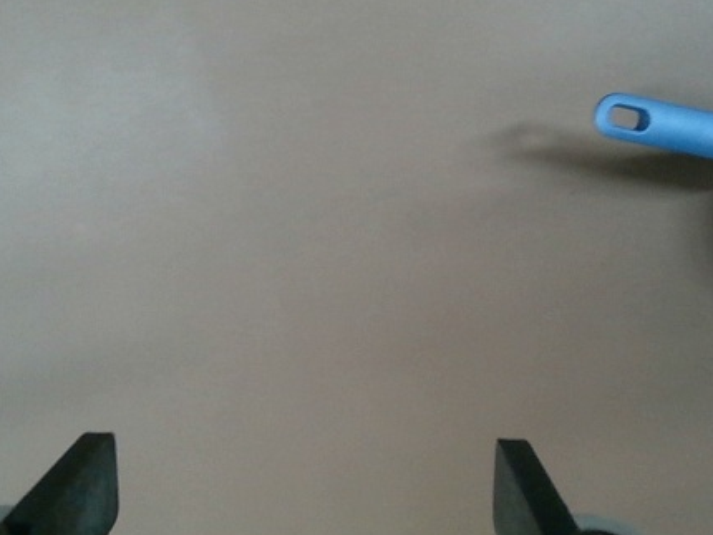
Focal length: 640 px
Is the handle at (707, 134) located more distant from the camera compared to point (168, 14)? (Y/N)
N
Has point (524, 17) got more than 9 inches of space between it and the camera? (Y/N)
Y
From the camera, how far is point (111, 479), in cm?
15.3 centimetres
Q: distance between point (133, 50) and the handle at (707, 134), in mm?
426 millimetres
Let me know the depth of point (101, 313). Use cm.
55.8 centimetres
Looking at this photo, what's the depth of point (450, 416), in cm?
58.4 centimetres
